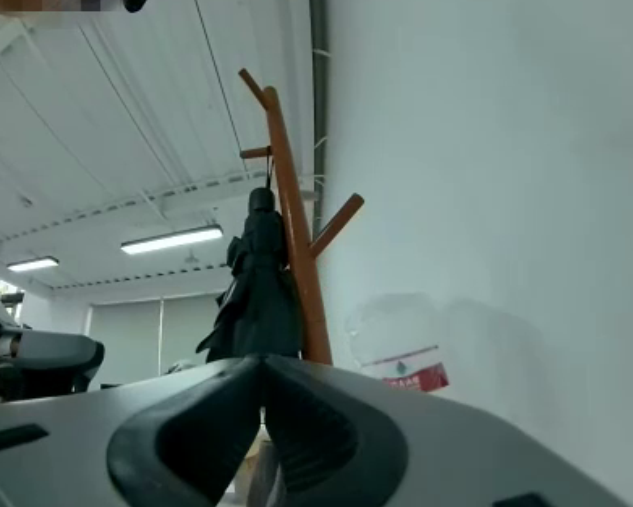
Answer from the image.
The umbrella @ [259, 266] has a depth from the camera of 26.8cm.
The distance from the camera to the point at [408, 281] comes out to 95.5cm.
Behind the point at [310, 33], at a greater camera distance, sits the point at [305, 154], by 84.4cm.
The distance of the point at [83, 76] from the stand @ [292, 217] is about 198.0cm.
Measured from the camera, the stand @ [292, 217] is 31.2cm away.
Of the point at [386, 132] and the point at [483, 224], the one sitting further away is the point at [386, 132].
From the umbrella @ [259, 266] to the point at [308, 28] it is 148.1cm.
